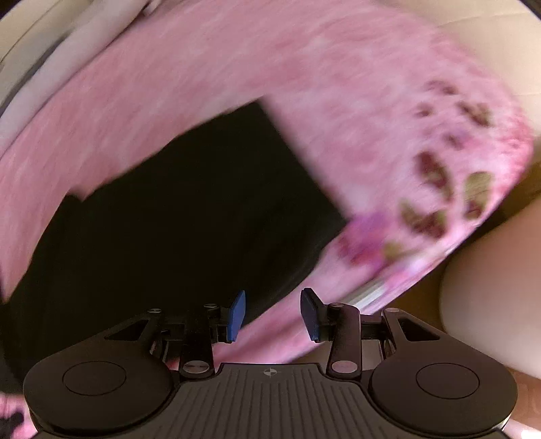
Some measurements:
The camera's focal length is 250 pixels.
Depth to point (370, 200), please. 23 centimeters
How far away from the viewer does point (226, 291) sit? 23 centimeters
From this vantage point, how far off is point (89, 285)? 25 centimeters
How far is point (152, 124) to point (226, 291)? 28 centimeters
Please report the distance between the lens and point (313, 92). 29 centimeters
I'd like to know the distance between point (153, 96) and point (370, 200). 38 centimeters
